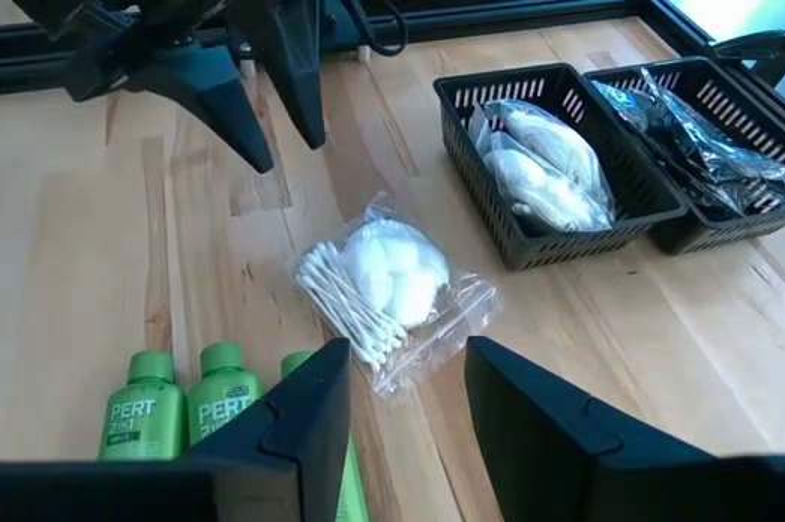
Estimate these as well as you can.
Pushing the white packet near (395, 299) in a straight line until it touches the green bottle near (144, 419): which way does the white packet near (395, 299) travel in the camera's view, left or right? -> left
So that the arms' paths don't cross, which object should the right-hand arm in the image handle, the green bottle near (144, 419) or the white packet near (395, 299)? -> the white packet
